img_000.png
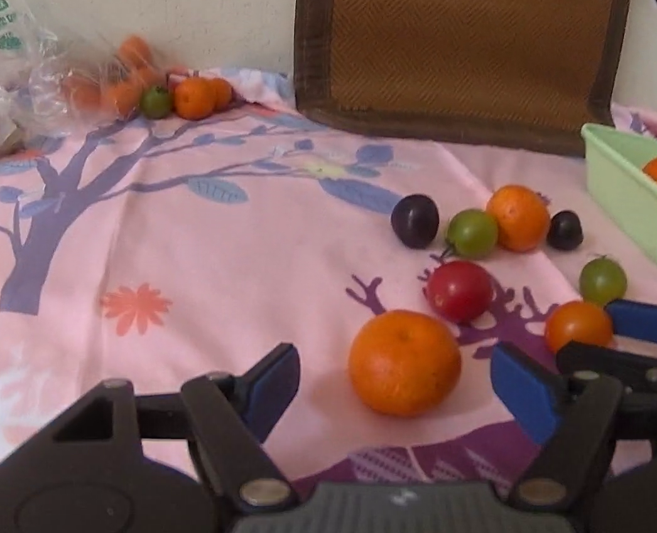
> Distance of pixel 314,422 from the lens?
16.3 centimetres.
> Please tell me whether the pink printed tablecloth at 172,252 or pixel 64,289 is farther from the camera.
The pink printed tablecloth at 172,252.
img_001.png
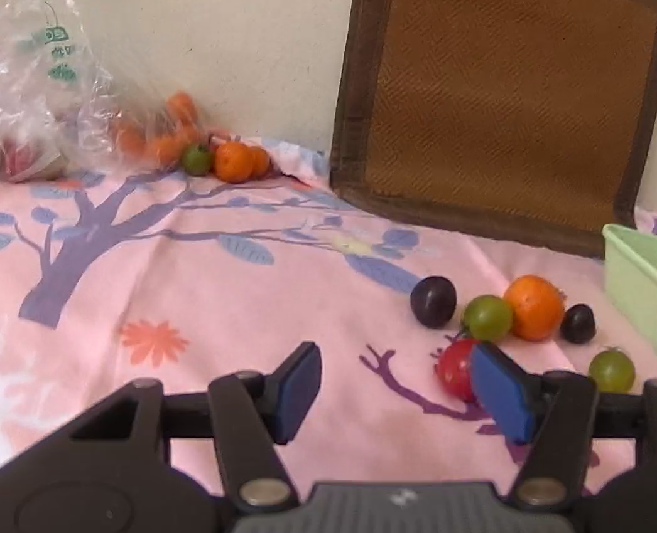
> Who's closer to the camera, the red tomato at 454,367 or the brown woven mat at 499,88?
The red tomato.
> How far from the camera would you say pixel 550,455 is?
6.4 centimetres.
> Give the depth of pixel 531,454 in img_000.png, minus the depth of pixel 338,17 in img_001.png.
-27.0 centimetres.
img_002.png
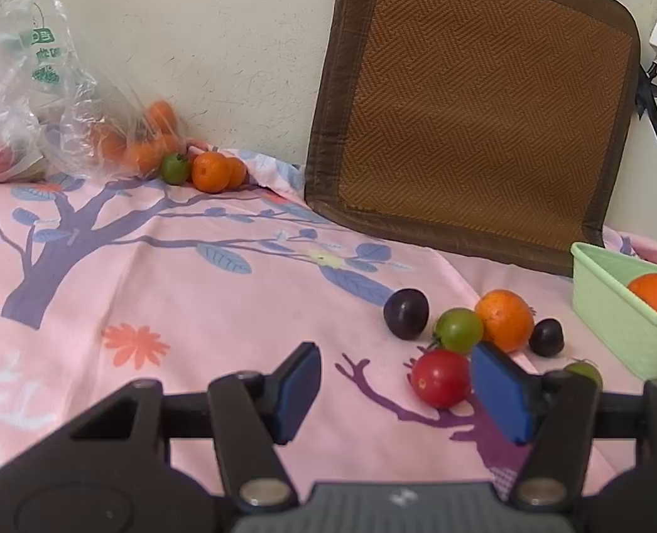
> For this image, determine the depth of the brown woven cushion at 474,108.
47.3 centimetres.
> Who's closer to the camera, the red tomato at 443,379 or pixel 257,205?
The red tomato at 443,379.
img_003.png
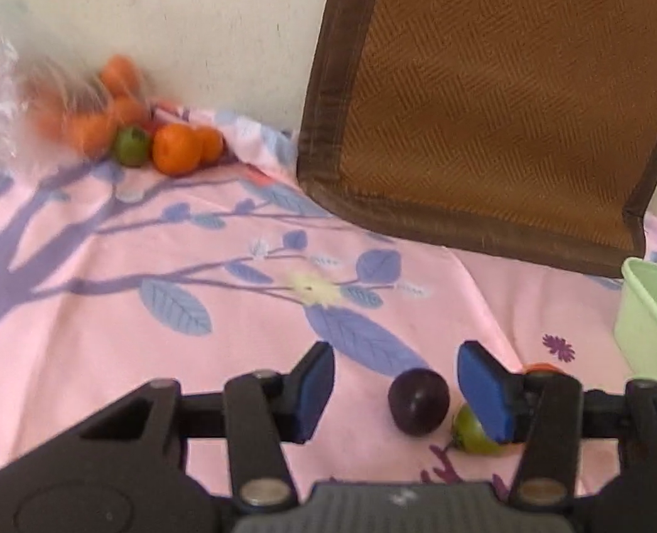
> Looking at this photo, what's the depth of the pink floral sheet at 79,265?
21.8 centimetres.
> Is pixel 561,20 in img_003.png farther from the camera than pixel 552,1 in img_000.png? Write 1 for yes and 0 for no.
0
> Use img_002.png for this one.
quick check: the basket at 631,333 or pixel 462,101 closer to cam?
The basket at 631,333.
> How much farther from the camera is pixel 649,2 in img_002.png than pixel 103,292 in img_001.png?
20.7 centimetres.
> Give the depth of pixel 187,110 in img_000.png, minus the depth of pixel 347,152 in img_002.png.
-11.2 centimetres.
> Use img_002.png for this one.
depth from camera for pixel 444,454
18.9 centimetres.
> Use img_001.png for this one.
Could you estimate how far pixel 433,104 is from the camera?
45.7 centimetres.
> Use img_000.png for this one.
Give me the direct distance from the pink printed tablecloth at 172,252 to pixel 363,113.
25.5 centimetres.
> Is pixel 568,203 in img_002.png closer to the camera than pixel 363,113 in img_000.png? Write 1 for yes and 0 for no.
0
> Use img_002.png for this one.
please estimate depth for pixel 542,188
51.7 centimetres.
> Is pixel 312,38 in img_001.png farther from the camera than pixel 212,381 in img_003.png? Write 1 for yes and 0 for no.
1
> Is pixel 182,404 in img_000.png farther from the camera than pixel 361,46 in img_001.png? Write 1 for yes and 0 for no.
0
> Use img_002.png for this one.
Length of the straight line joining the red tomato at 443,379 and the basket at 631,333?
18.6 centimetres.
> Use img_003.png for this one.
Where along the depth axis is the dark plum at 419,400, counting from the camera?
18.7 centimetres.
